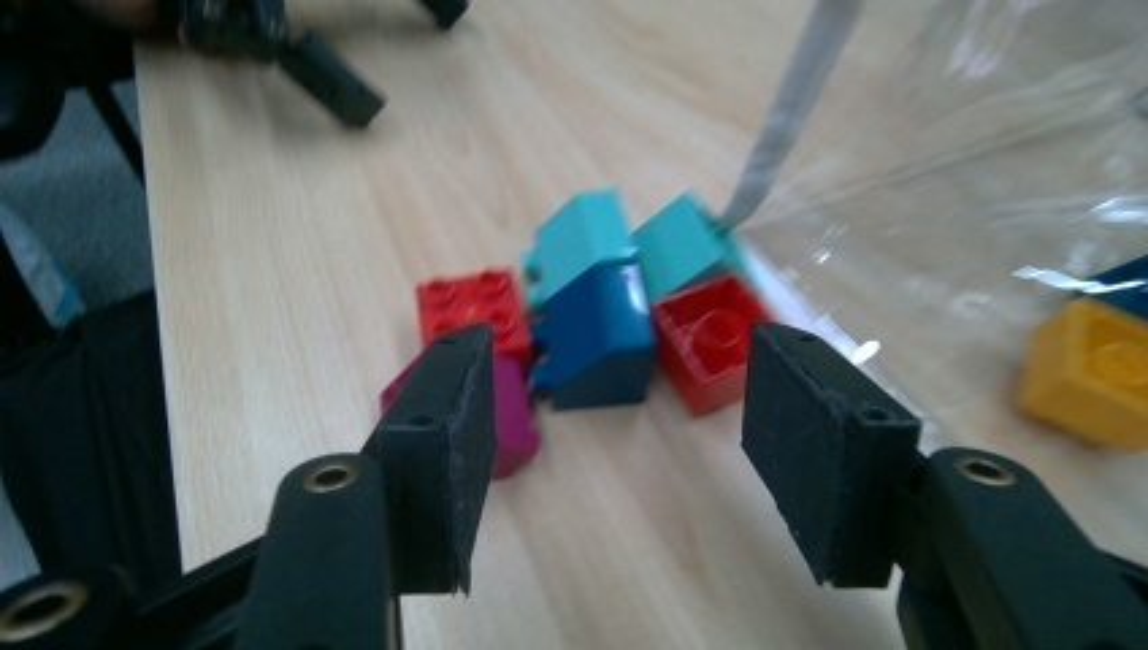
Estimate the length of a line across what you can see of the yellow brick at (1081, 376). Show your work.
Real span ≈ 4.0 cm
Edge pixels: (1081, 299), (1081, 437)
Apparent span = 437 − 299 = 138 px
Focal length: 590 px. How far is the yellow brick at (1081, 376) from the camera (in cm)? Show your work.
Distance = focal length × real span ÷ apparent span = 590 × 4.0 ÷ 138 = 17.1 cm
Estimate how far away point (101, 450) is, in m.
0.232
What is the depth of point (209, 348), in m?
0.194
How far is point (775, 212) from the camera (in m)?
0.237
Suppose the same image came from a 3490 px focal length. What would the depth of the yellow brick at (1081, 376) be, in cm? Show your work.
Distance = focal length × real span ÷ apparent span = 3490 × 4.0 ÷ 138 = 101.2 cm
